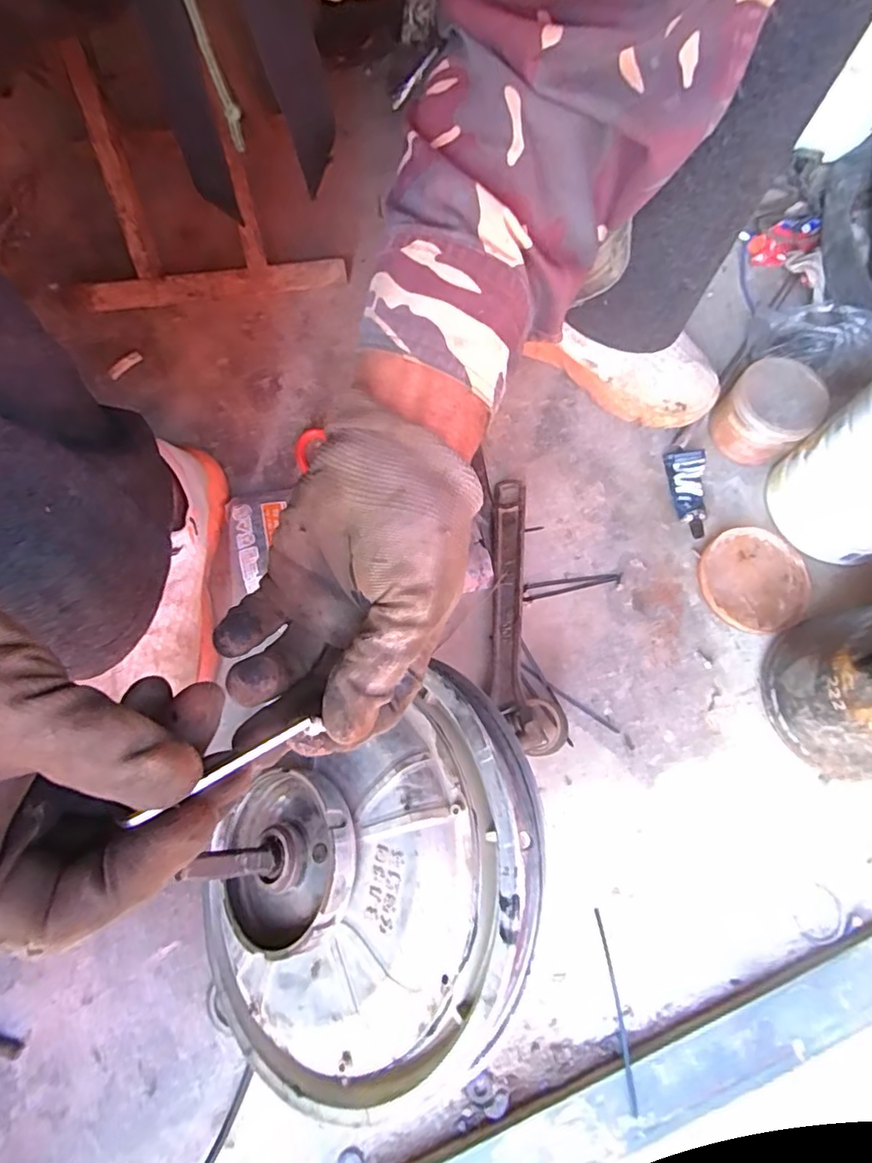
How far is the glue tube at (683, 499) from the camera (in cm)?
56.4
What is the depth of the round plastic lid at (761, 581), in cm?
53.7
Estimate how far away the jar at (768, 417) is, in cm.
56.1
